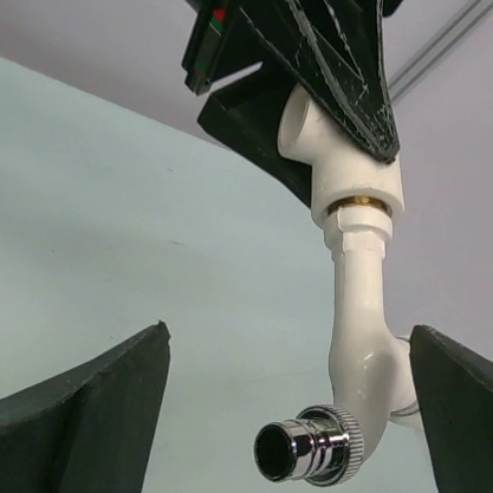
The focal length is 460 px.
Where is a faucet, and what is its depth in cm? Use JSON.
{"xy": [319, 447], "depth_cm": 13.1}
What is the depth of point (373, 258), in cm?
17.0
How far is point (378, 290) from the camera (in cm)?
16.9
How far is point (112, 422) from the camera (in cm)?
10.3
